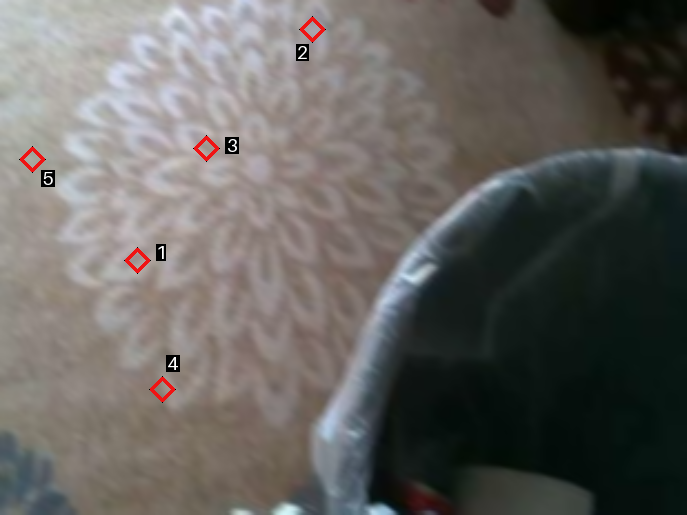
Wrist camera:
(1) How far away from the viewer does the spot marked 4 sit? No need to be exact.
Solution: Estimated at 506 mm.
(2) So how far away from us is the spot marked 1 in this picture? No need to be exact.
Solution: Close to 558 mm.
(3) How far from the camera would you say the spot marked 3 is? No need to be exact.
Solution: It's about 621 mm away.
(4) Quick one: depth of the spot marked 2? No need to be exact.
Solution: Approximately 709 mm.
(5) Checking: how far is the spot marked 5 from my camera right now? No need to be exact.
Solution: I'd estimate 593 mm.
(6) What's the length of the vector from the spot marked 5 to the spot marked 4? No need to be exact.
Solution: I'd say 264 mm.
